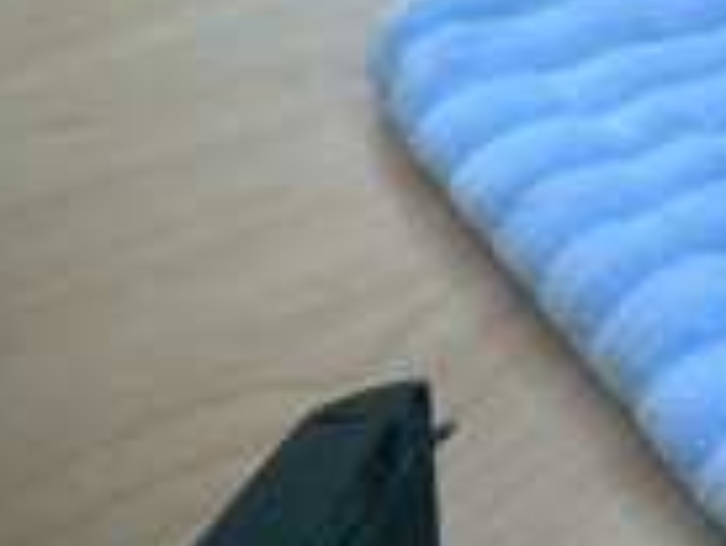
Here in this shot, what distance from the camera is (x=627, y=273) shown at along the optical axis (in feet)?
0.73

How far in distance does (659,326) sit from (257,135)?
0.405ft

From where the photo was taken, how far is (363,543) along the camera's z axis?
81 mm

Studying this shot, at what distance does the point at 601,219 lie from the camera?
234 mm

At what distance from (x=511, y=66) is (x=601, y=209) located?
5.4 centimetres

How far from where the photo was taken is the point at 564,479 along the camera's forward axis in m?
0.22

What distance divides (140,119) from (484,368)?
11.6 centimetres

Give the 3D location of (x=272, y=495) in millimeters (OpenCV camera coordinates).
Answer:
(-6, 16, 83)

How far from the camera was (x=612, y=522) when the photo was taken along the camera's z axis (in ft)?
0.68

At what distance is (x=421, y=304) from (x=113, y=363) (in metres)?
0.06

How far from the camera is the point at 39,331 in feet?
0.85

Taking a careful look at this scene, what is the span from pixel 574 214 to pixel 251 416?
76mm

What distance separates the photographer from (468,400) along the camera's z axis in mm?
233

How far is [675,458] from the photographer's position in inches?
7.94

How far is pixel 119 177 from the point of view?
0.29m

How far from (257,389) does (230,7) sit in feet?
0.44

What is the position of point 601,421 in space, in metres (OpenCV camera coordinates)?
(0.047, 0.029, 0.225)

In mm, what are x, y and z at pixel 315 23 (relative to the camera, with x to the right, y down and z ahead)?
(-10, -66, 328)
